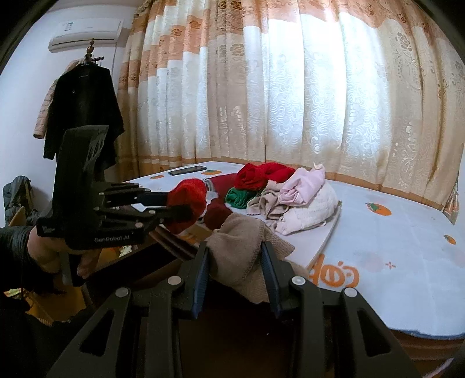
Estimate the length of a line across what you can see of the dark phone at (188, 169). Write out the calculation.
Physical span ≈ 16.9 cm
Edge pixels: (168, 173), (206, 167)
Span in pixels = √((206 - 168)² + (173 - 167)²) = 38 px
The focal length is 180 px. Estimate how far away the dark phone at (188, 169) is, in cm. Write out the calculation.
Depth = focal length × physical span / span in pixels = 180 × 16.9 / 38 = 80.1 cm
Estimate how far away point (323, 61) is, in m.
0.442
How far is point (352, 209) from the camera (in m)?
0.370
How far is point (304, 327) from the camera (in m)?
0.046
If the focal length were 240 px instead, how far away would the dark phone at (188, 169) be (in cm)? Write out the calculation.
Depth = focal length × physical span / span in pixels = 240 × 16.9 / 38 = 106.7 cm
